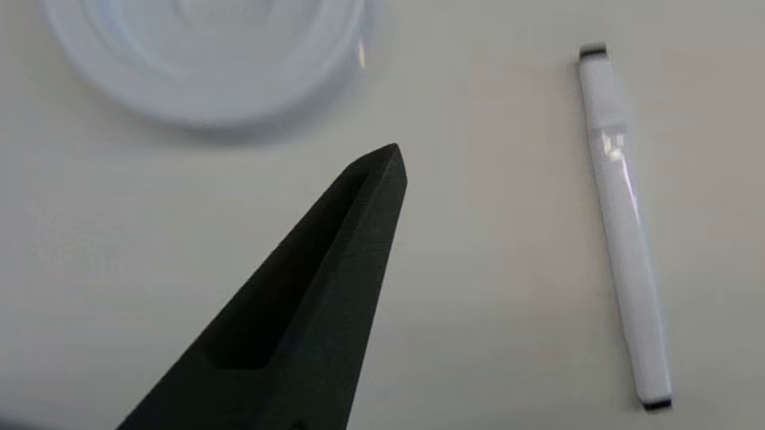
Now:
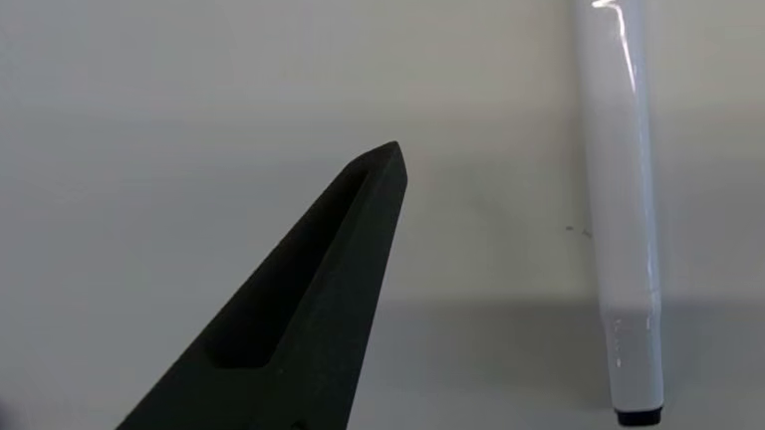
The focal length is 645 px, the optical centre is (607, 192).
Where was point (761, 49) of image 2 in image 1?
[699, 174]
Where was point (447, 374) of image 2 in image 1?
[529, 401]
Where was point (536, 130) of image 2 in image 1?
[575, 233]
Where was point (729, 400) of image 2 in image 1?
[711, 392]
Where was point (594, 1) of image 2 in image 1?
[608, 153]
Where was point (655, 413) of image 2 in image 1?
[671, 400]
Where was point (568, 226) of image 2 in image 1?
[599, 290]
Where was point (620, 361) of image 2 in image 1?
[646, 368]
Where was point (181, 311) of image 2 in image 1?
hidden
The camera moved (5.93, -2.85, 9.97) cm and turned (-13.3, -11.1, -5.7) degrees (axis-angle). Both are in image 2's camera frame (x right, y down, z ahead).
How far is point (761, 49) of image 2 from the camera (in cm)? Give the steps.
Match in image 1: (699, 174)
Lens distortion: small
Without the rotation = (699, 174) rotated by (13.3, 11.1, 5.7) degrees = (847, 32)
Disparity in x = 847 - 761 = 86 px
Pixels from centre = 847 - 607 = 240 px
Depth = (focal length * move right - pixels from centre * move ahead) / disparity = (645 * 5.93 - 240 * 9.97) / 86 = (3824.85 - 2392.8) / 86 = 1432.05 / 86 = 16.7 cm
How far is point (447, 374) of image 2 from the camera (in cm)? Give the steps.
Match in image 1: (529, 401)
Lens distortion: small
Without the rotation = (529, 401) rotated by (13.3, 11.1, 5.7) degrees = (643, 241)
Disparity in x = 643 - 447 = 196 px
Pixels from centre = 643 - 607 = 36 px
Depth = (focal length * move right - pixels from centre * move ahead) / disparity = (645 * 5.93 - 36 * 9.97) / 196 = (3824.85 - 358.92) / 196 = 3465.93 / 196 = 17.7 cm
